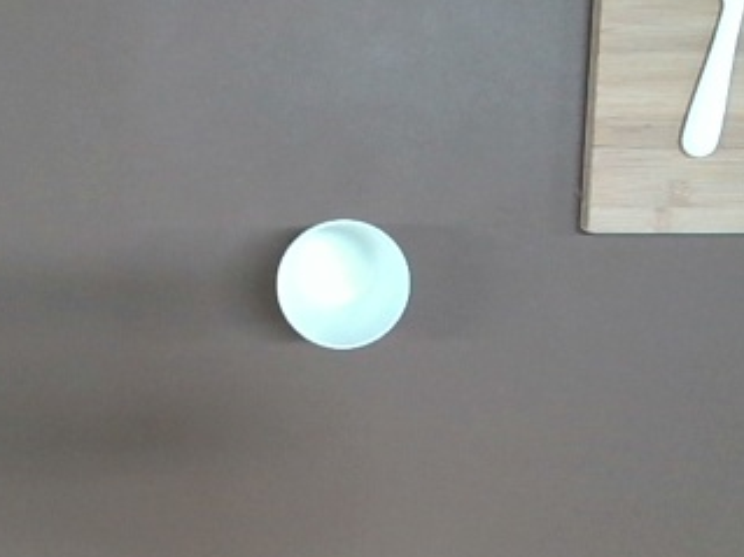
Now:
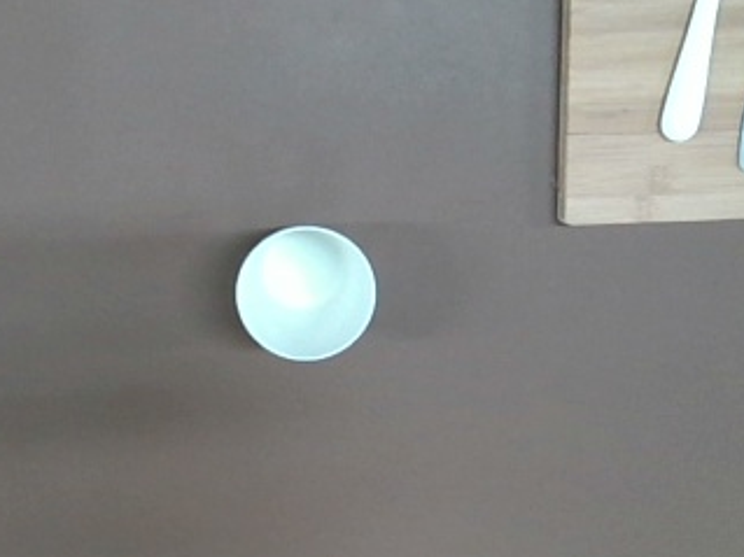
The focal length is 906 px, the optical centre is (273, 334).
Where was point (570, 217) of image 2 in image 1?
[592, 226]
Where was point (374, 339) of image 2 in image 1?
[403, 335]
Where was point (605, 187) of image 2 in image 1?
[626, 198]
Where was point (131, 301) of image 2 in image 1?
[170, 291]
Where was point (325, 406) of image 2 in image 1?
[351, 400]
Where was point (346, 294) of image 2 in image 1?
[381, 285]
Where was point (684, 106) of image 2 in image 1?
[704, 123]
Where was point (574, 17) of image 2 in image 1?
[603, 36]
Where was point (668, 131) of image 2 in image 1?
[688, 147]
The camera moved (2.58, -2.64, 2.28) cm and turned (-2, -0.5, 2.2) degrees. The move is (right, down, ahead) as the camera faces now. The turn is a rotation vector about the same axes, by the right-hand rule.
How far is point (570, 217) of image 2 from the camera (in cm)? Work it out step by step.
In image 1: (592, 226)
Lens distortion: small
Without the rotation = (592, 226) rotated by (2, 0.5, -2.2) degrees = (598, 181)
Parallax in y = 181 - 217 = -36 px
Pixels from centre = 181 - 334 = -153 px
Depth = (focal length · move down - pixels from centre · move ahead) / parallax = (906 · (-2.64) - (-153) · 2.28) / (-36) = (-2391.84 - (-348.84)) / (-36) = -2043 / (-36) = 56.8 cm
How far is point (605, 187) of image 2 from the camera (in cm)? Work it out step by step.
In image 1: (626, 198)
Lens distortion: small
Without the rotation = (626, 198) rotated by (2, 0.5, -2.2) degrees = (631, 151)
Parallax in y = 151 - 187 = -36 px
Pixels from centre = 151 - 334 = -183 px
Depth = (focal length · move down - pixels from centre · move ahead) / parallax = (906 · (-2.64) - (-183) · 2.28) / (-36) = (-2391.84 - (-417.24)) / (-36) = -1974.6 / (-36) = 54.8 cm
